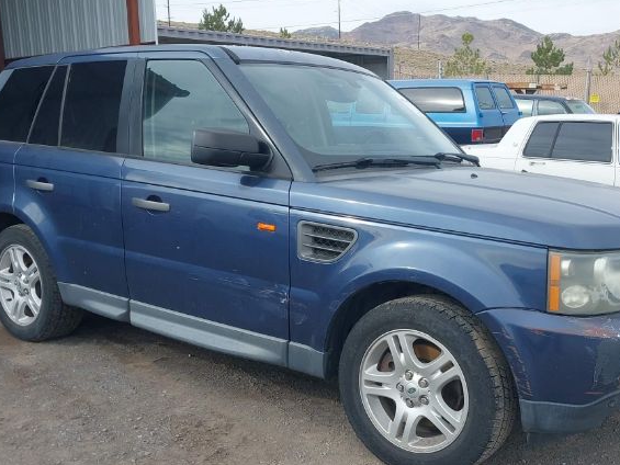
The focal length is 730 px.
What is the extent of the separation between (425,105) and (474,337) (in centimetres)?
1090

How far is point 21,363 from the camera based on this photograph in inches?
184

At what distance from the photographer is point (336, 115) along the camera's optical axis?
4.09m

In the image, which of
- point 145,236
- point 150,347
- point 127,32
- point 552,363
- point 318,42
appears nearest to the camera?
point 552,363

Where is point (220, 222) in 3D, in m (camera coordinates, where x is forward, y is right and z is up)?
(3.70, -0.45, 0.05)

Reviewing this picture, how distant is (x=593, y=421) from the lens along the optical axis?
281 cm

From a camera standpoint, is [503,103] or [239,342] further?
[503,103]

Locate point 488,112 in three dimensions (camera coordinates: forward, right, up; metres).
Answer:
(13.24, 3.24, 2.17)

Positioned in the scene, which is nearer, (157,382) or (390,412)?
(390,412)

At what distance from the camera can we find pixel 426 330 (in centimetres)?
302

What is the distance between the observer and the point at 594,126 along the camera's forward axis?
8.37 metres

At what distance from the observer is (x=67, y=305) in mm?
4809

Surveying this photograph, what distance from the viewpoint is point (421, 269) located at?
119 inches

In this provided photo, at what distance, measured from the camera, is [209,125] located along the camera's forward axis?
12.9 ft

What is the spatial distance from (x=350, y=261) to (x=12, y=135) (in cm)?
296

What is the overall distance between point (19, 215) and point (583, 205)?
11.4 feet

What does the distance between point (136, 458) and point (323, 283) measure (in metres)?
1.19

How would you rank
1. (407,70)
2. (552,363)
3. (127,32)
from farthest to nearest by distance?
(407,70), (127,32), (552,363)

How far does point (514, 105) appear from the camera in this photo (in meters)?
14.5

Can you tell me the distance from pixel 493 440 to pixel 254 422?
4.41ft

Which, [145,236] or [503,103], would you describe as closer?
[145,236]

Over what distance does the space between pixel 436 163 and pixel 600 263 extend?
4.58 feet

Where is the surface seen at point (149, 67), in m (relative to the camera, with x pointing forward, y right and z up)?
(4.32, -0.92, 0.95)
